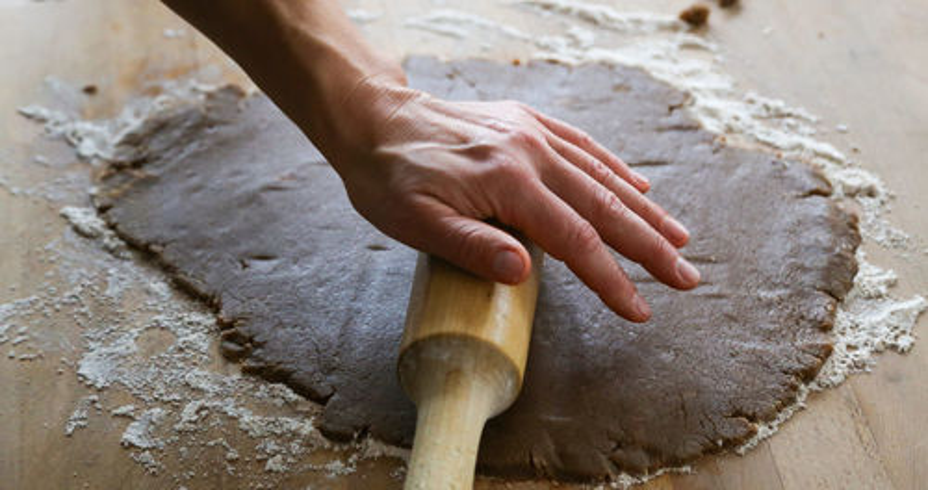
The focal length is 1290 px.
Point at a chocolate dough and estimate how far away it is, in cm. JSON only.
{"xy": [581, 349], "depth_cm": 61.6}
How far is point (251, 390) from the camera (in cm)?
61.5
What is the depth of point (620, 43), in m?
0.835
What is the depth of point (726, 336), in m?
0.626
